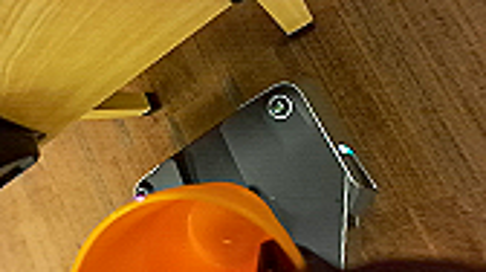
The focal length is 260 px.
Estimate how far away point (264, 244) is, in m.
0.122
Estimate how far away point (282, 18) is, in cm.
65.6
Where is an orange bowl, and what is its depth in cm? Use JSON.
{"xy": [189, 232], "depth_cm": 16.7}
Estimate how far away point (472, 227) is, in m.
0.681
